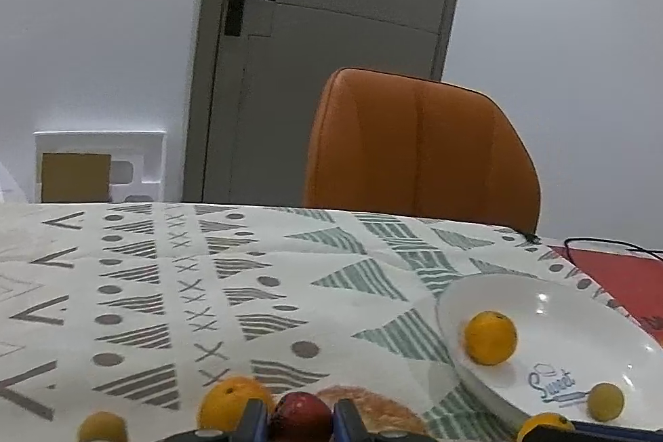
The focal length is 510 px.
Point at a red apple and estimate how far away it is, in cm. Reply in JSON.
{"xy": [302, 427], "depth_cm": 13.3}
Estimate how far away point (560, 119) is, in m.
1.155
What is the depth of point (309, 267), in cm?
43.6
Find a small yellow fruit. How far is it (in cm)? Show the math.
Location: (490, 335)
Edges: (490, 311), (490, 365)
Size in pixels = 365 - 311 = 54 px
Physical size ≈ 3.7 cm
Depth = focal length * physical size / size in pixels = 510 * 3.7 / 54 = 34.9 cm
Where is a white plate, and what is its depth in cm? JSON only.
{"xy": [577, 345], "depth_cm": 37.0}
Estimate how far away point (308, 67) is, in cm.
160.0
